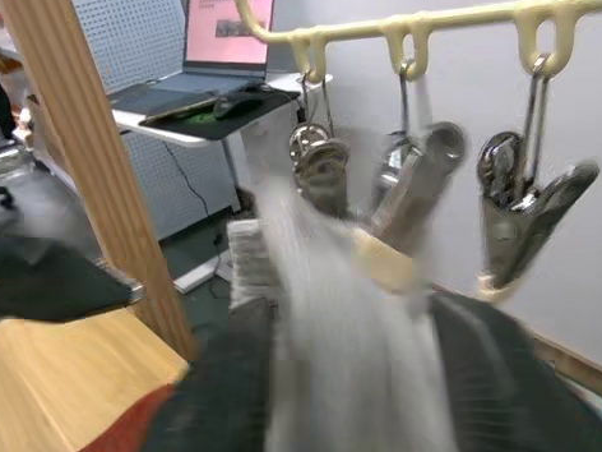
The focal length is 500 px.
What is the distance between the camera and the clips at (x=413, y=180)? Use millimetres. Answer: 122 millimetres
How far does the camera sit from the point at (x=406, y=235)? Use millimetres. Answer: 117 millimetres
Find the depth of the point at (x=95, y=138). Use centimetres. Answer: 38.2 centimetres
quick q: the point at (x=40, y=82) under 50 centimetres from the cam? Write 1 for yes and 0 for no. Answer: 1
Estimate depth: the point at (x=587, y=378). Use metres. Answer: 0.979 metres
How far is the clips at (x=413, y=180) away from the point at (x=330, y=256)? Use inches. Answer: 1.4 inches
